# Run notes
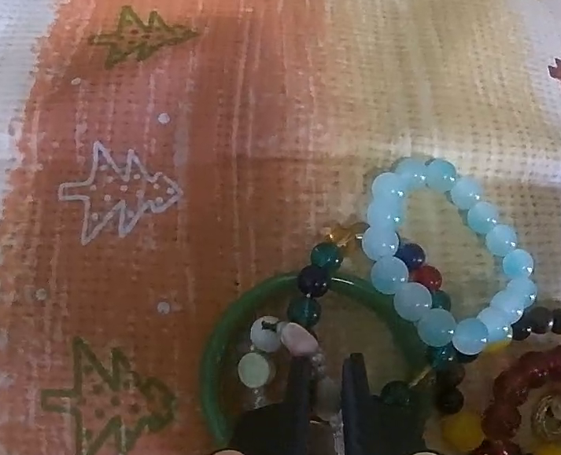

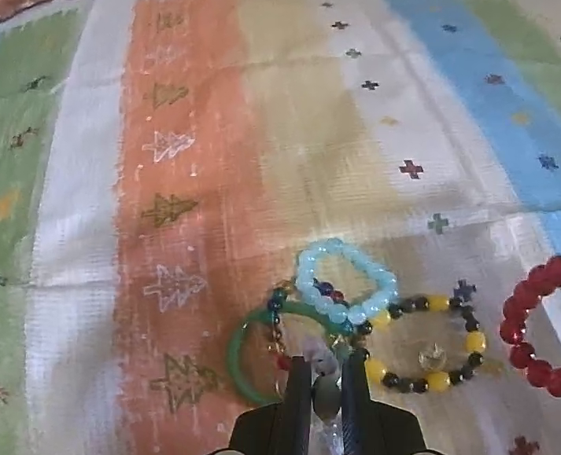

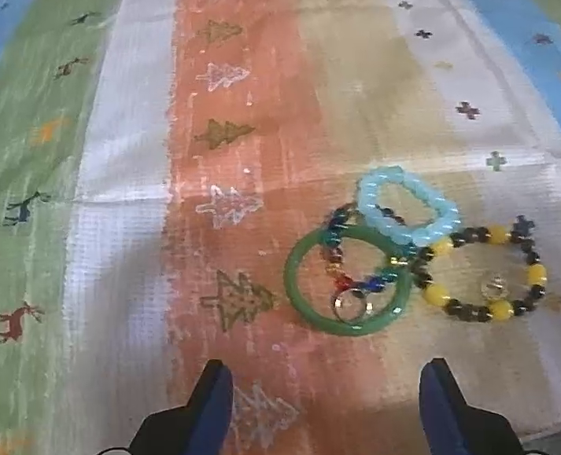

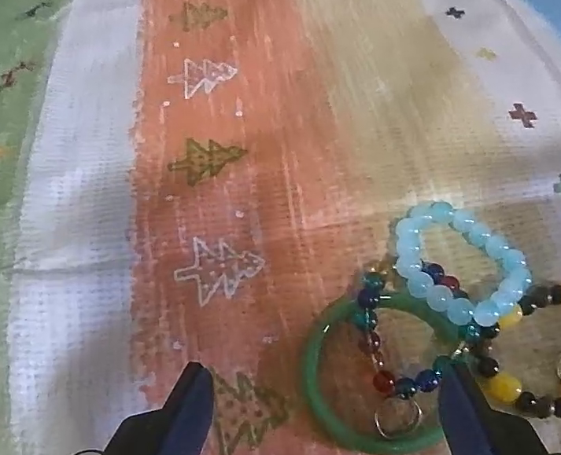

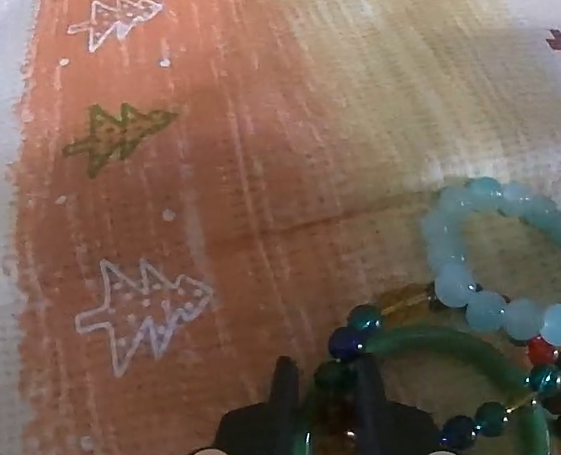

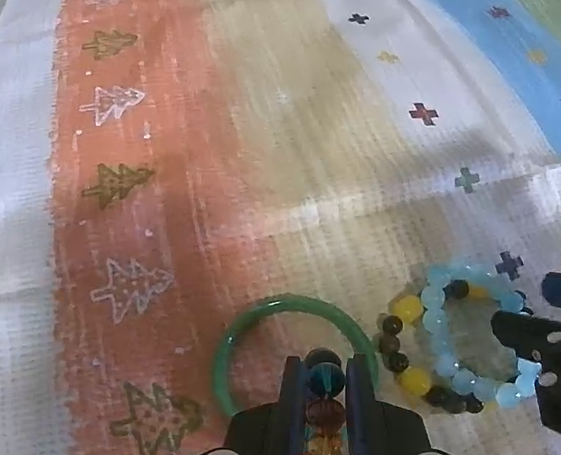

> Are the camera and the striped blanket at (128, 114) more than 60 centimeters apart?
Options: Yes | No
No
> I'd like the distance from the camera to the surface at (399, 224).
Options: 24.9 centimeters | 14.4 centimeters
24.9 centimeters
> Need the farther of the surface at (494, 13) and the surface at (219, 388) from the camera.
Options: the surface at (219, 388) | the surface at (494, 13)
the surface at (494, 13)
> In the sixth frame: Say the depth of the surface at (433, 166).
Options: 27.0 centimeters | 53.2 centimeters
27.0 centimeters
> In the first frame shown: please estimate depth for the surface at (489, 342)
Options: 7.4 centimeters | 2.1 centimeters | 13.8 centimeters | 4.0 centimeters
13.8 centimeters
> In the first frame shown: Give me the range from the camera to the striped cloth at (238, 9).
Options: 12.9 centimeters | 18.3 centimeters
18.3 centimeters
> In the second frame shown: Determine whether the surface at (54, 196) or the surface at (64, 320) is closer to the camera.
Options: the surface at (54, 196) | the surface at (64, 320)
the surface at (64, 320)
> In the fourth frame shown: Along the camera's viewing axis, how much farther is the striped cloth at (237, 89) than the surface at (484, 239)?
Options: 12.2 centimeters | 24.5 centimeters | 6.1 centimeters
6.1 centimeters
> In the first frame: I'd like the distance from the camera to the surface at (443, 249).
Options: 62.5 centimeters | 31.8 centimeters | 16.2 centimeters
16.2 centimeters
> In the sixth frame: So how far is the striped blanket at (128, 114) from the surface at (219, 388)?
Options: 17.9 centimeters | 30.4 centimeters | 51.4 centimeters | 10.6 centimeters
17.9 centimeters
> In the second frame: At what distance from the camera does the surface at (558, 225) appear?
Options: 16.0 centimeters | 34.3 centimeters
34.3 centimeters
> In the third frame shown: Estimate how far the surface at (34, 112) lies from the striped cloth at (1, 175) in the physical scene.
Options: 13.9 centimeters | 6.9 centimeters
6.9 centimeters
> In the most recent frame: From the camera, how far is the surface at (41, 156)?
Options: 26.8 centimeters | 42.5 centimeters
26.8 centimeters
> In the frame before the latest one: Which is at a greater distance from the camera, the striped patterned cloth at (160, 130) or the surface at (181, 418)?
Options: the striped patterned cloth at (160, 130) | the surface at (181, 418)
the striped patterned cloth at (160, 130)
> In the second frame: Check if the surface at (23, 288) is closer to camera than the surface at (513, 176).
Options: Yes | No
Yes
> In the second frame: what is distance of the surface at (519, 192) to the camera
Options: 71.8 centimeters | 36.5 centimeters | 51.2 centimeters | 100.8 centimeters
36.5 centimeters
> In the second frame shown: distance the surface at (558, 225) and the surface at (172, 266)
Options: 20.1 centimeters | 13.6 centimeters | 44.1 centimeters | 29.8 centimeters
29.8 centimeters
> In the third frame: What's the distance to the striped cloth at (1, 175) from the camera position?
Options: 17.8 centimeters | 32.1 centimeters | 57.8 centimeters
32.1 centimeters
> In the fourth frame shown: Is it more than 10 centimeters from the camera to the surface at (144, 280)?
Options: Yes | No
Yes
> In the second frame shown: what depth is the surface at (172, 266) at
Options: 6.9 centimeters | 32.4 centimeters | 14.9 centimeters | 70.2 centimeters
32.4 centimeters
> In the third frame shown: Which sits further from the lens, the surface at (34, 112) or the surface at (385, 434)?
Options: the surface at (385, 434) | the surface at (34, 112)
the surface at (34, 112)
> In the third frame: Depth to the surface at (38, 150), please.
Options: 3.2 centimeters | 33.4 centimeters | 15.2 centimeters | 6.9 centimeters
33.4 centimeters
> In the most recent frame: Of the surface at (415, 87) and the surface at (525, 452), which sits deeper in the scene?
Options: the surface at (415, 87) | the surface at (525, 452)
the surface at (415, 87)
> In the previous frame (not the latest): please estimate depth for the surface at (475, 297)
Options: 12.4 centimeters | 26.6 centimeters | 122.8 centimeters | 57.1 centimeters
12.4 centimeters
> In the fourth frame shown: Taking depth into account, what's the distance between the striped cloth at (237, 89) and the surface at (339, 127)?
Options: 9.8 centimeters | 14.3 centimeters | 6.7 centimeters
6.7 centimeters
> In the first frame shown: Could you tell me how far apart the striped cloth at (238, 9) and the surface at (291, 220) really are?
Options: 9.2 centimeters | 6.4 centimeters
9.2 centimeters
